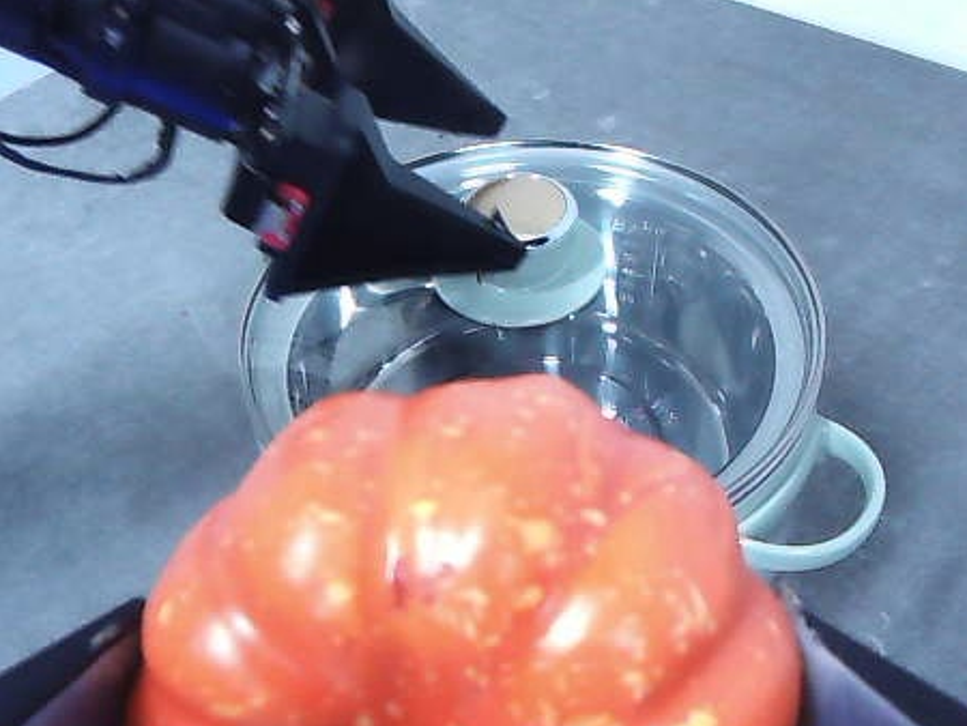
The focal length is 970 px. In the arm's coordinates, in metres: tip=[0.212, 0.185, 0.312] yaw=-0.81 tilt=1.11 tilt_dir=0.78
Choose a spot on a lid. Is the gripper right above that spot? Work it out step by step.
Lid: pixel (654, 291)
Going straight down, the gripper lands at: (458, 624)
Error right in the image ~ 0.091 m
Error up in the image ~ 0.304 m
Image right, in the arm's axes = (cos(yaw), sin(yaw)) = (cos(-0.81), sin(-0.81)) = (0.689, -0.724)
Image up, in the arm's axes = (-sin(yaw), cos(yaw)) = (0.724, 0.689)
Move = error right * image right + error up * image up = 0.091 * (0.689, -0.724) + 0.304 * (0.724, 0.689) = (0.283, 0.144) m
Goal = tip + move = (0.212, 0.185) + (0.283, 0.144) = (0.495, 0.329) m
Distance to move = sqrt(0.283**2 + 0.144**2) = 0.318 m
Lined up (within 0.02 m)? 0.318 >= 0.02, so no
